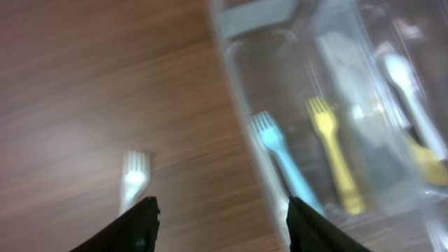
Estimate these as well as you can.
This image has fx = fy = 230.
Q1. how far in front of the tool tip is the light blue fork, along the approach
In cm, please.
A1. 20.3

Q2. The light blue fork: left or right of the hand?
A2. right

